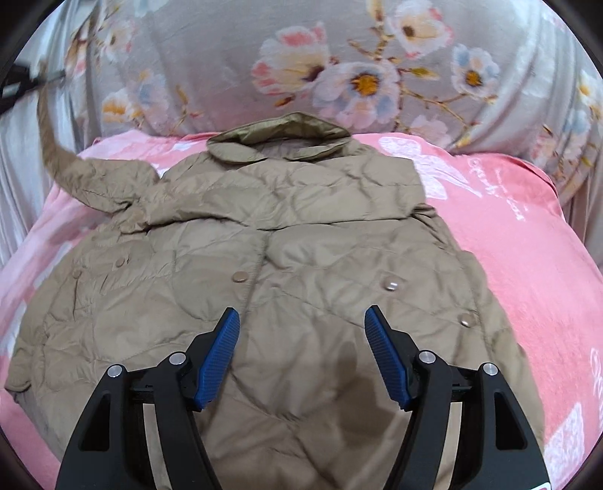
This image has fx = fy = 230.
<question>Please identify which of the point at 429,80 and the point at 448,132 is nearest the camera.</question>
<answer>The point at 429,80</answer>
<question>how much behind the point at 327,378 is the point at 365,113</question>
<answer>15.1 in</answer>
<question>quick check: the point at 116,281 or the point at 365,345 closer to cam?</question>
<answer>The point at 365,345</answer>
